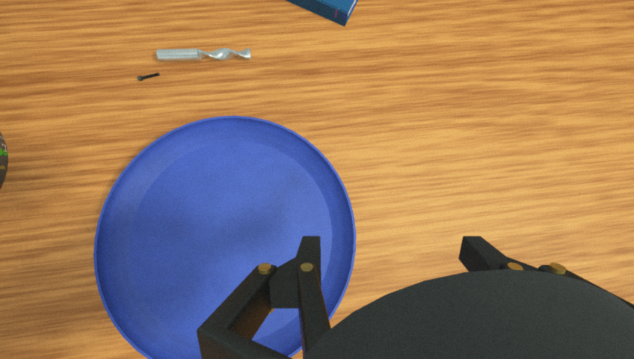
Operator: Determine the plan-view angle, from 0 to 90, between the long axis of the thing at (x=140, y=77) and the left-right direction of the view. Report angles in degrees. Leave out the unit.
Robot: 17
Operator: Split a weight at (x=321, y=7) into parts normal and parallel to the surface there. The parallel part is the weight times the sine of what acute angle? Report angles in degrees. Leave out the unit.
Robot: 90
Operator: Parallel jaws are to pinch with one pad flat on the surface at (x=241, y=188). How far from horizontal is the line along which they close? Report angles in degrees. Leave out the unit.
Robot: 90
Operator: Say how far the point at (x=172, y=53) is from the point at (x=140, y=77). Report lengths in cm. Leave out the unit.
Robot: 4
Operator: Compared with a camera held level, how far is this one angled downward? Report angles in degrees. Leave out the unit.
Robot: 79
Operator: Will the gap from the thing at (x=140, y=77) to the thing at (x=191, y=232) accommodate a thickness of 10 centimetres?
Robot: no
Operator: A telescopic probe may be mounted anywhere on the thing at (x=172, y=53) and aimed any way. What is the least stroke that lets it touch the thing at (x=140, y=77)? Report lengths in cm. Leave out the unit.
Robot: 1
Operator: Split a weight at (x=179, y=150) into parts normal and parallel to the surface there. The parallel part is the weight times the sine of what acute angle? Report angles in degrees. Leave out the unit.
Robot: 30
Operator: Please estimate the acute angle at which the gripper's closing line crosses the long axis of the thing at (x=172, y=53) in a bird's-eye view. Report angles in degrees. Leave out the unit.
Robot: 4
